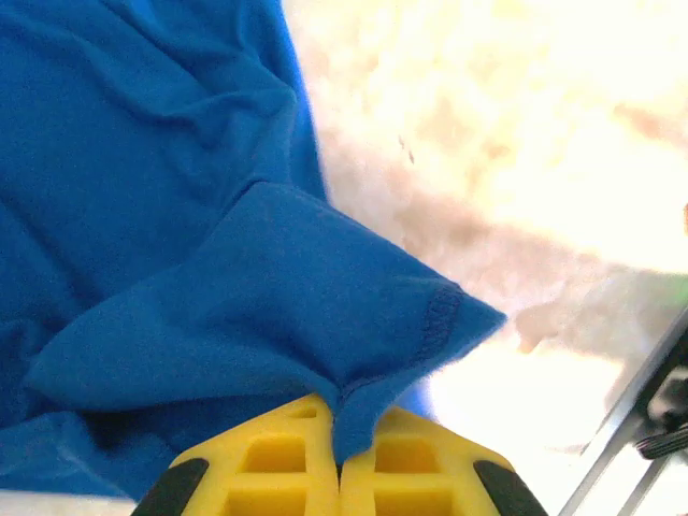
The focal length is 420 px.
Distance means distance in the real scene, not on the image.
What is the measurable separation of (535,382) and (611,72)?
0.835ft

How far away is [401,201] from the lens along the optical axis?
29.4 centimetres

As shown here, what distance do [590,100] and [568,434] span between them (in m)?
0.250

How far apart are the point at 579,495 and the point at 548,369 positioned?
78 millimetres

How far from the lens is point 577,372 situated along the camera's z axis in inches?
11.11

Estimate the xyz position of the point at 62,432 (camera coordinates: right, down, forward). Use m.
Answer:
(-0.134, 0.083, 0.204)

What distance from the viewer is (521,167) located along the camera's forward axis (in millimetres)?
309

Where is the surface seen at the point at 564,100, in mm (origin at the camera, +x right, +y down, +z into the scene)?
(177, -125, 325)

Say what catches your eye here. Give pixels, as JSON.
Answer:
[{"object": "stitched hem", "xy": [440, 321]}]

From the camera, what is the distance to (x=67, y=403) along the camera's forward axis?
21.4cm

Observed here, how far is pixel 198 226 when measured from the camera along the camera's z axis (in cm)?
26.2

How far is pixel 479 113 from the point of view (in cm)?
31.5

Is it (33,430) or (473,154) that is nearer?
(33,430)

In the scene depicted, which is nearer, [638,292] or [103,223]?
[103,223]

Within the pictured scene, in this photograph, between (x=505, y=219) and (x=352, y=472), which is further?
(x=505, y=219)

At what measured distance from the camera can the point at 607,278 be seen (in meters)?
0.299

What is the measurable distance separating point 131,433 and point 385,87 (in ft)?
0.909

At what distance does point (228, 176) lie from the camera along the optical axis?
0.263 meters
